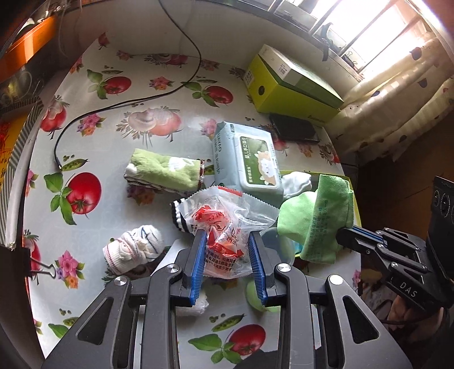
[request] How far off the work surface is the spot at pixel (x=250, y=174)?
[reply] 0.067 m
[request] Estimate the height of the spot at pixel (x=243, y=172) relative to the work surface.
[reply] 0.066 m
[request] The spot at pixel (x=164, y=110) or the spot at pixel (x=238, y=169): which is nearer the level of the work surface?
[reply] the spot at pixel (x=164, y=110)
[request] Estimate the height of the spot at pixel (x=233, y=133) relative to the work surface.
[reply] 0.059 m
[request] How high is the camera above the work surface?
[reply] 0.255 m
